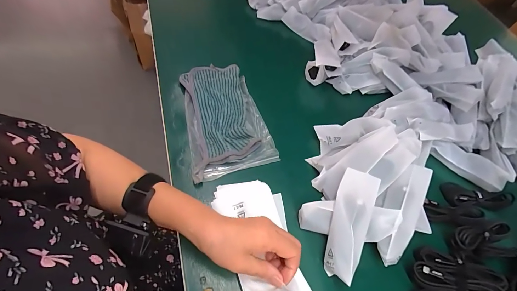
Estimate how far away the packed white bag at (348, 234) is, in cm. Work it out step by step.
Edges: (362, 172), (336, 275)
Actual size: about 15.1 cm
Size in the image = sqrt((362 - 336)^2 + (275 - 172)^2) = 106 px
Focal length: about 260 px
Depth = focal length * actual size / size in the image = 260 * 15.1 / 106 = 37.0 cm
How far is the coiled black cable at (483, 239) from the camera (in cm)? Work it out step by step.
Edges: (456, 249), (515, 250)
Actual size: about 9.3 cm
Size in the image = sqrt((515 - 456)^2 + (250 - 249)^2) = 59 px
Depth = focal length * actual size / size in the image = 260 * 9.3 / 59 = 41.0 cm
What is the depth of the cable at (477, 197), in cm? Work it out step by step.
Edges: (439, 188), (514, 201)
Actual size: about 13.3 cm
Size in the image = sqrt((514 - 439)^2 + (201 - 188)^2) = 76 px
Depth = focal length * actual size / size in the image = 260 * 13.3 / 76 = 45.5 cm
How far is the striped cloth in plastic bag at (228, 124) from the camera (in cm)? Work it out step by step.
Edges: (196, 66), (228, 173)
Actual size: about 20.5 cm
Size in the image = sqrt((228 - 196)^2 + (173 - 66)^2) = 112 px
Depth = focal length * actual size / size in the image = 260 * 20.5 / 112 = 47.6 cm
